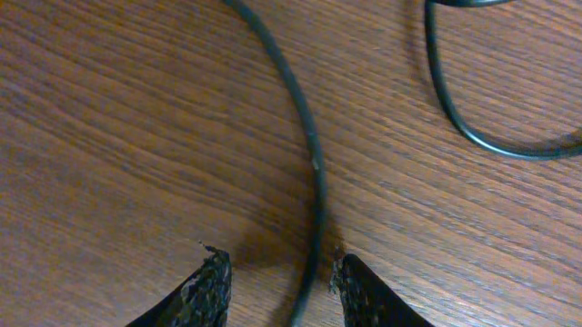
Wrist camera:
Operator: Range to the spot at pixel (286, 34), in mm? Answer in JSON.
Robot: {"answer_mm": 101}
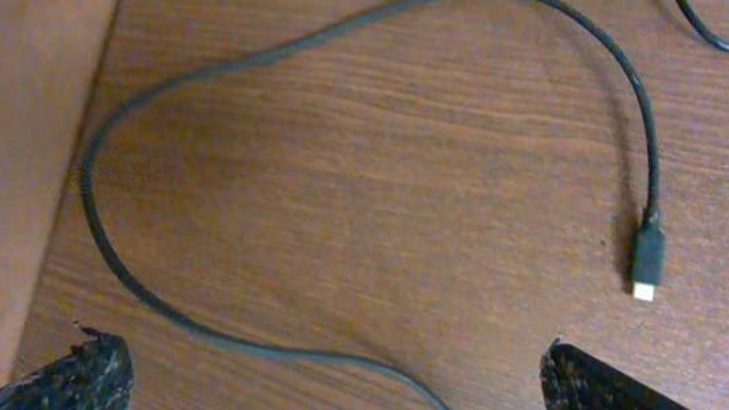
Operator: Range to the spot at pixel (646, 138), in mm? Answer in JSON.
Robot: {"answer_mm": 208}
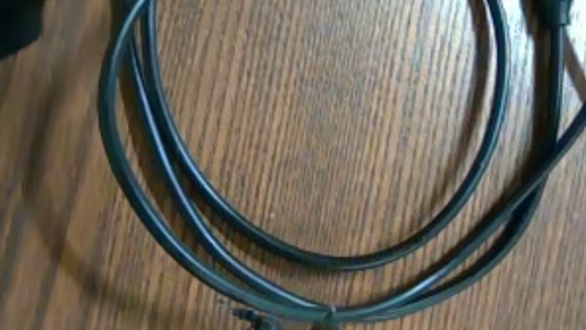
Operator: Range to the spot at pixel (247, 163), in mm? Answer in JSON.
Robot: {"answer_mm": 155}
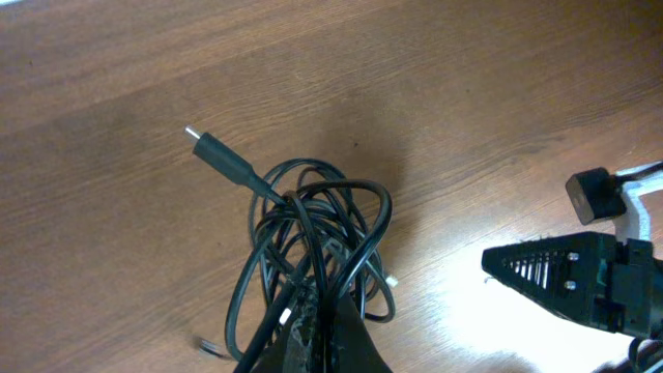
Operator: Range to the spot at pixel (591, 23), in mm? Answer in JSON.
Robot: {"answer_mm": 535}
